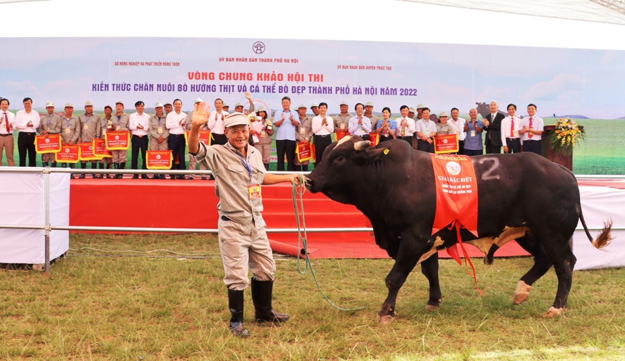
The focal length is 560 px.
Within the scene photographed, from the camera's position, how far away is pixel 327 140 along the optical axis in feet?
40.4

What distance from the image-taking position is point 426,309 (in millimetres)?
5238

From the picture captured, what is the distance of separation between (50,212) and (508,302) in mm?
5227

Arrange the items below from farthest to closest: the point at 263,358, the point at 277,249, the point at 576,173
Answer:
1. the point at 576,173
2. the point at 277,249
3. the point at 263,358

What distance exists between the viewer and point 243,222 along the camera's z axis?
178 inches

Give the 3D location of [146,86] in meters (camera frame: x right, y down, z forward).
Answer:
(-4.34, -2.47, 14.78)

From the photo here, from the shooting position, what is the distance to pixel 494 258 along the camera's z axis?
7746 mm

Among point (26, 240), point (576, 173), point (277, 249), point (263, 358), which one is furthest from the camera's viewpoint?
point (576, 173)

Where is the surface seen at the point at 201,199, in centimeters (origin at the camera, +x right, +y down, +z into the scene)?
(-178, 30, 905)

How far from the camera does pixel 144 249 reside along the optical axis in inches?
314

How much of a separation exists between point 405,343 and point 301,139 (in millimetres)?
8388

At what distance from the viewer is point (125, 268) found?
21.6 feet

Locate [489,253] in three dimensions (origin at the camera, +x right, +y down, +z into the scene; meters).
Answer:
(1.70, 0.69, 5.39)

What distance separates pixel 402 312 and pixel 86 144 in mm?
9576

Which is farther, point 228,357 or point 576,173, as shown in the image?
point 576,173

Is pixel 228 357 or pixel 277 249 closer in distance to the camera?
pixel 228 357

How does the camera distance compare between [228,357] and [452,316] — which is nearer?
[228,357]

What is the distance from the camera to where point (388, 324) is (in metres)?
4.80

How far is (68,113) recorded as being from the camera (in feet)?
42.9

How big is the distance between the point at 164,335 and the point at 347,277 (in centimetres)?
265

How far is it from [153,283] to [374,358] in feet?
9.81

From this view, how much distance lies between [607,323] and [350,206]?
16.3 ft

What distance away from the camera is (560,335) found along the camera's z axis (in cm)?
445
